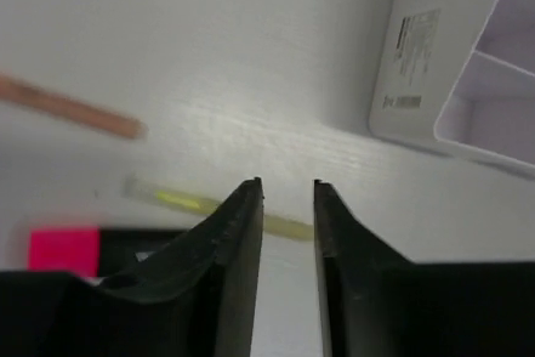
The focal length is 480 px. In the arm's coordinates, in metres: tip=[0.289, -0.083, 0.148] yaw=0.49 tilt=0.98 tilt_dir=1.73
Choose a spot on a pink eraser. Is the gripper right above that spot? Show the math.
Pink eraser: pixel (56, 247)
Where the gripper would land: (188, 172)
Error right in the picture ~ -0.068 m
Error up in the picture ~ -0.035 m
Picture right, in the arm's axes = (cos(yaw), sin(yaw)) = (cos(0.49), sin(0.49)) = (0.882, 0.471)
Picture up, in the arm's axes = (-sin(yaw), cos(yaw)) = (-0.471, 0.882)
Move = error right * picture right + error up * picture up = -0.068 * (0.882, 0.471) + (-0.035) * (-0.471, 0.882) = (-0.043, -0.063) m
Target = tip + move = (0.289, -0.083) + (-0.043, -0.063) = (0.246, -0.146) m
Length of the move = sqrt((-0.043)**2 + (-0.063)**2) = 0.076 m
Lined up (within 0.02 m)? 0.076 >= 0.02, so no
